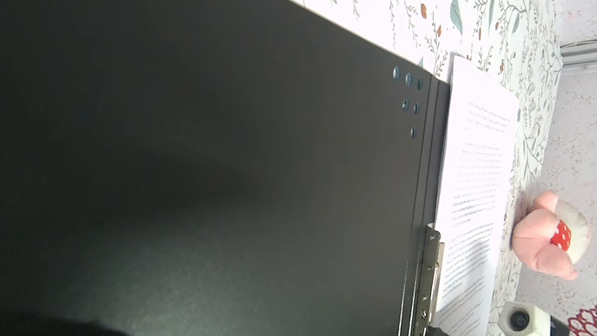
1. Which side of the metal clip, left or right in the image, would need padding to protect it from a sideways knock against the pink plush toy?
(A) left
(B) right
(B)
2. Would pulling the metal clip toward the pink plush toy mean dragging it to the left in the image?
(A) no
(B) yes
(A)
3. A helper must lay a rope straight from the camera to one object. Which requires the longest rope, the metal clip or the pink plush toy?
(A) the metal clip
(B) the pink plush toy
(B)
